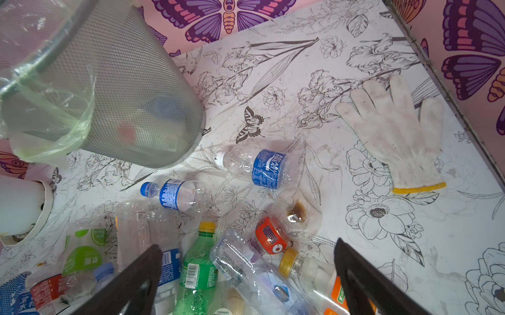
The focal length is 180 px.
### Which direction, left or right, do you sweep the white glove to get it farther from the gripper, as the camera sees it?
Right.

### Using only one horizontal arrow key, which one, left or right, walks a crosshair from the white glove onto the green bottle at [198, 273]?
Left.

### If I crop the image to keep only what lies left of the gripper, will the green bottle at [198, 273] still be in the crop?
Yes.

